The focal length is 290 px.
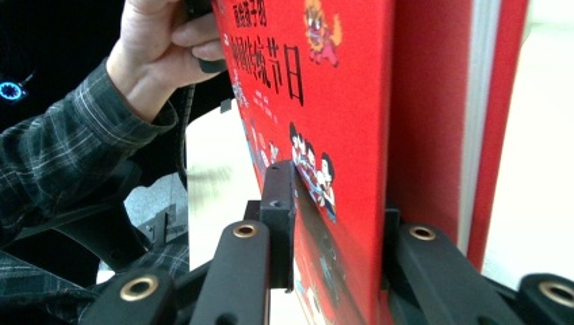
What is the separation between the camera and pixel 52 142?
289 mm

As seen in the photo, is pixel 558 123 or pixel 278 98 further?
pixel 558 123

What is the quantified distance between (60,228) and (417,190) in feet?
1.77

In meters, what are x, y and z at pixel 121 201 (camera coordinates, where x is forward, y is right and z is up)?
(0.442, -0.249, -0.057)

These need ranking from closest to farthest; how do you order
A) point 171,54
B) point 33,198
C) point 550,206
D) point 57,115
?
point 550,206 → point 171,54 → point 57,115 → point 33,198

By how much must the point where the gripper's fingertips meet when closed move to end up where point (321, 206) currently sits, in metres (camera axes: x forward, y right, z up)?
(-0.021, 0.002, -0.005)

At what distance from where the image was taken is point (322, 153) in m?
0.08

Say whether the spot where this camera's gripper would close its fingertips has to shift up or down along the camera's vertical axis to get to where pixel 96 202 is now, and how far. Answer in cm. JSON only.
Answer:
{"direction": "down", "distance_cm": 4.6}

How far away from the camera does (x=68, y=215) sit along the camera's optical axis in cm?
41.3

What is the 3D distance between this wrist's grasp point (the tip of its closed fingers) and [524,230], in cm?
17.6

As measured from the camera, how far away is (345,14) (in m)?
0.05

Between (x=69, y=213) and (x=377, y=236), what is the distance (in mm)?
473

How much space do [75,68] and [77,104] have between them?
1021 mm

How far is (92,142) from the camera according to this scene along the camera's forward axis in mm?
286

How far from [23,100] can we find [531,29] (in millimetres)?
1420

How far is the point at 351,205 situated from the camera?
7.0 centimetres

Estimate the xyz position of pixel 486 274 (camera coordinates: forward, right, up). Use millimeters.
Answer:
(185, 128, -70)

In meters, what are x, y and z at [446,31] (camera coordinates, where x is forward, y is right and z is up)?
(0.059, 0.032, 0.027)

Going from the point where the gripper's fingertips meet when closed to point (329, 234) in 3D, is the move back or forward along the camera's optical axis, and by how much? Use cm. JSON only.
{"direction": "back", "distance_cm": 2.2}

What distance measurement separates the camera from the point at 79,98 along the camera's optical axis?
0.864ft

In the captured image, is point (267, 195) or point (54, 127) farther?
point (54, 127)

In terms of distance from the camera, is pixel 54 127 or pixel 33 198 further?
pixel 33 198

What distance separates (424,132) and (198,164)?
38.7cm

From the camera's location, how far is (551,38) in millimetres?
322

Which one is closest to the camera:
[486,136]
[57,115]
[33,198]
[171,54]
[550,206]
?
[486,136]

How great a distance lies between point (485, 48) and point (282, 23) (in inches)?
1.97

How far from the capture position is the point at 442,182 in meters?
0.07
